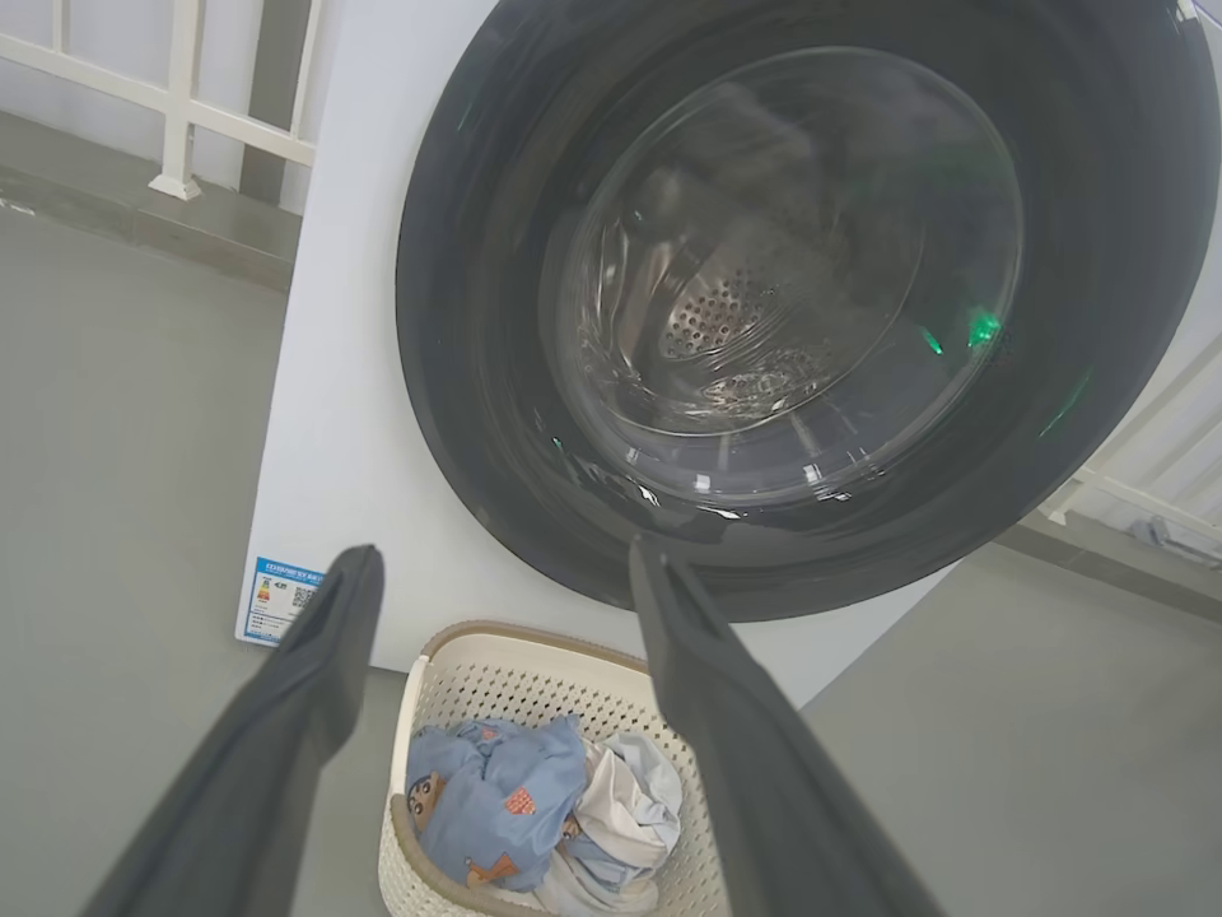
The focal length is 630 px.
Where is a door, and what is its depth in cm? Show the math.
Position in the image: (474, 320)
Edges: (396, 311), (1183, 311)
Apparent size = 1183 − 396 = 787 px
Physical size ≈ 46.2 cm
Distance = focal length × physical size / apparent size = 630 × 46.2 / 787 = 37.0 cm
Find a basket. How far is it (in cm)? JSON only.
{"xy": [525, 637], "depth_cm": 55.0}
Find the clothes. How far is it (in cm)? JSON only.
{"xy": [536, 809], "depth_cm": 44.8}
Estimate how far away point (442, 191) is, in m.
0.328
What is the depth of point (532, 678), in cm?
56.8
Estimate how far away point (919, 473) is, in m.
0.449
